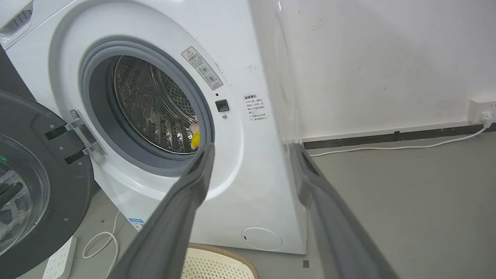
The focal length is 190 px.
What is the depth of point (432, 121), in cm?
74.5
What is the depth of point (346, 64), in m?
0.725
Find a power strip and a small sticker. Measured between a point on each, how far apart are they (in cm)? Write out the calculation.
Power strip: pixel (59, 264), depth ≈ 71.9 cm
Small sticker: pixel (192, 55), depth ≈ 32.3 cm
Difference across the image ≈ 94.1 cm
Depth difference = 71.9 − 32.3 = 39.6 cm
Distance = √(difference across the image² + depth difference²) = √(94.1² + 39.6²) = 102.1 cm
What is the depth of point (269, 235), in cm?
50.8
